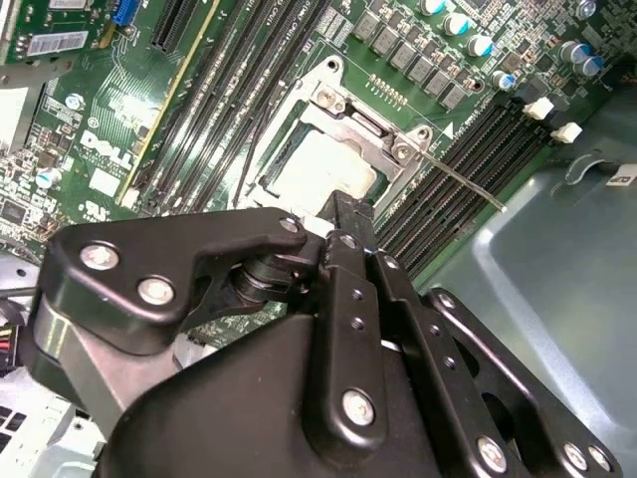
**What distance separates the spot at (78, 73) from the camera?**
181 mm.

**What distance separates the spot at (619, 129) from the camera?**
179 mm.

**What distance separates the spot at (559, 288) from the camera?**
168 mm.

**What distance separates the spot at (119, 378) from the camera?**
62 mm.

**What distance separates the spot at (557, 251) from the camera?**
179 mm.

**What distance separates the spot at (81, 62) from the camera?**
179 mm.

